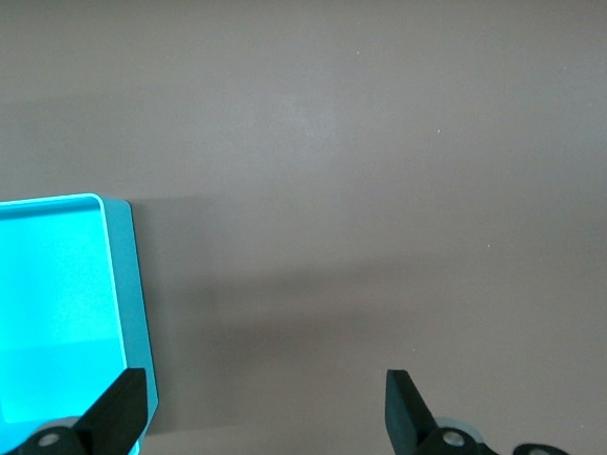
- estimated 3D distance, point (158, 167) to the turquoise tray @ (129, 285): 15.9 centimeters
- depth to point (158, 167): 54.0 centimeters
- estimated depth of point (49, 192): 53.7 centimeters
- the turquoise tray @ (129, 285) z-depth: 49.9 centimeters
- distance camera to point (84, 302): 54.8 centimeters
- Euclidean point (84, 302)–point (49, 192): 15.7 centimeters
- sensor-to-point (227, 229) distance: 55.2 centimeters
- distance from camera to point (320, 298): 56.7 centimeters
